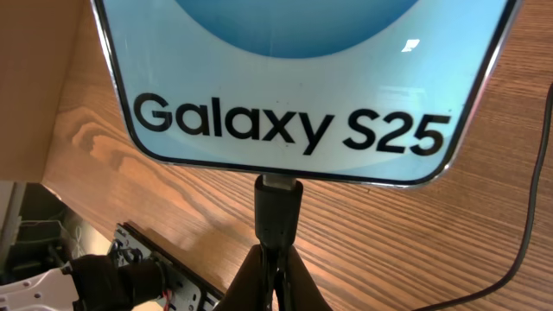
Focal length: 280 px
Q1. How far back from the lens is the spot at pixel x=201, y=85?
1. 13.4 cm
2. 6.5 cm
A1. 2

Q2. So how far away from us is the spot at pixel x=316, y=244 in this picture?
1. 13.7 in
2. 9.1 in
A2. 1

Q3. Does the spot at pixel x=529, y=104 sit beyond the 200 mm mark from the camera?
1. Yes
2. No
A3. 1

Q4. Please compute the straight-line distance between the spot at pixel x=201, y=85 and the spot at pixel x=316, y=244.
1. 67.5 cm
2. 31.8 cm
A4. 2

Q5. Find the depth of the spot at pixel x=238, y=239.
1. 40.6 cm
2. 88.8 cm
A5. 1

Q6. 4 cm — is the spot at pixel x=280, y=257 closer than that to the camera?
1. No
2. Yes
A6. 1

